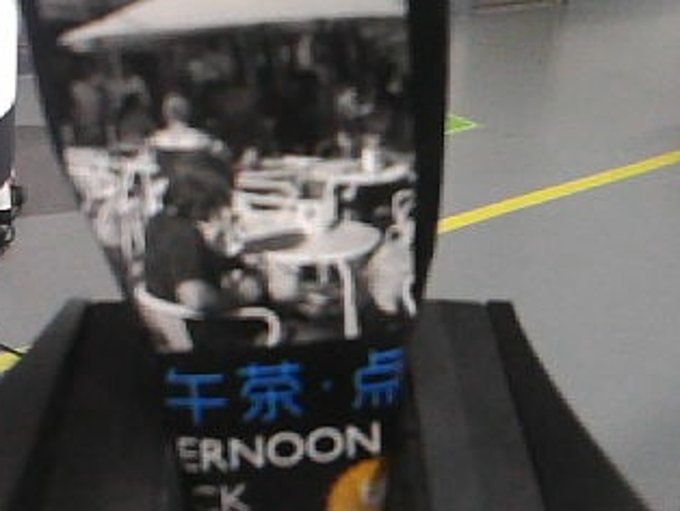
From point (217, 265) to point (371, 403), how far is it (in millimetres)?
20

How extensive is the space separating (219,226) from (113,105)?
0.012 meters

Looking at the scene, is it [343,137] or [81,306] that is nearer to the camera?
[343,137]

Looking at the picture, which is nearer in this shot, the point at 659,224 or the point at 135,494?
the point at 135,494

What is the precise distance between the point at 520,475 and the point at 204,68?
0.041 meters

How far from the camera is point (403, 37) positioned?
7.5 cm

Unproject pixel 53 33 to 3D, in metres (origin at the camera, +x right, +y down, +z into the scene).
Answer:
(-0.020, -0.016, 0.074)

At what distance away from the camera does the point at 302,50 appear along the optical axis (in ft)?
0.245

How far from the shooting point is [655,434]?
1.966 meters

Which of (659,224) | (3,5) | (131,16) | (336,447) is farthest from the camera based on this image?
(659,224)

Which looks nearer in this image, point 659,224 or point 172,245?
point 172,245

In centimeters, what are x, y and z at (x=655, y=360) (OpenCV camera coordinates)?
(61.6, 20.0, 219.3)

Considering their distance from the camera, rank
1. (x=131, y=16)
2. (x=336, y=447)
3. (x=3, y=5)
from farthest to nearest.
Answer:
1. (x=3, y=5)
2. (x=336, y=447)
3. (x=131, y=16)

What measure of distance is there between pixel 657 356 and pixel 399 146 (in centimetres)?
223.0

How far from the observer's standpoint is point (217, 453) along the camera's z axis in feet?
0.313

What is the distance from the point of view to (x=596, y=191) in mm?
3022

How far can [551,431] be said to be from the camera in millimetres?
95

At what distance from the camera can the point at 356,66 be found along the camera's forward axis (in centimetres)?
7.6

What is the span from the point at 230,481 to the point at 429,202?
3.2 cm

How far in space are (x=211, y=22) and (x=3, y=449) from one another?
0.122 feet

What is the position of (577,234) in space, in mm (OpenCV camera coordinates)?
(591, -54, 2730)

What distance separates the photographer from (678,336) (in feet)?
7.542

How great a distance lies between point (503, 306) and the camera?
0.111 metres
